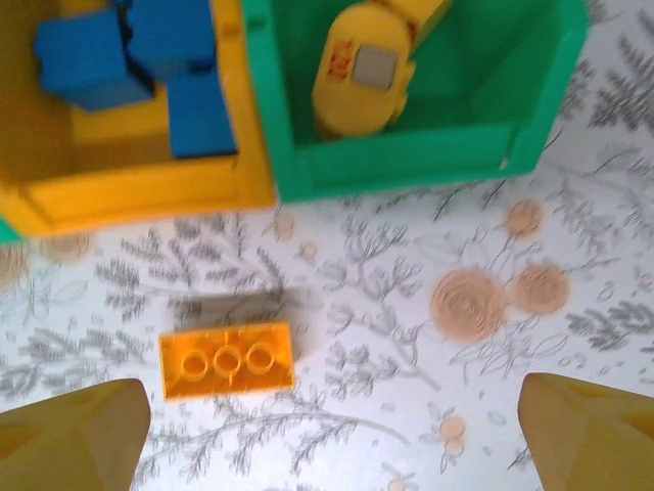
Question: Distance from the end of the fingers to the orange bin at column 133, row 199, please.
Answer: 0.136 meters.

